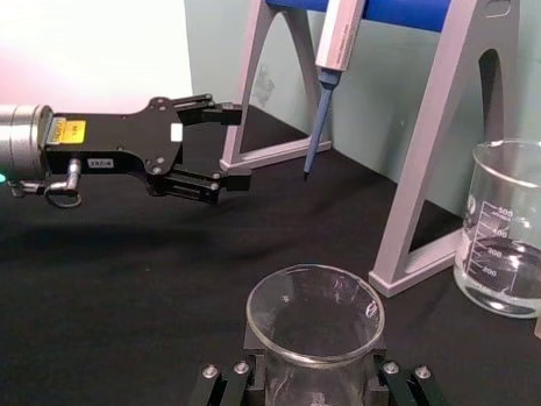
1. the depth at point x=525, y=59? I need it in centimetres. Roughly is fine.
38 centimetres
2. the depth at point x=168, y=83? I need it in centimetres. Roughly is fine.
108 centimetres
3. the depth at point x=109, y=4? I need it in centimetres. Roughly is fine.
95 centimetres
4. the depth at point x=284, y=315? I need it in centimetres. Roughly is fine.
17 centimetres
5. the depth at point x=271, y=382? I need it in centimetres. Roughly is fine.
14 centimetres
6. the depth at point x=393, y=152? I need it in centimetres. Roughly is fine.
55 centimetres
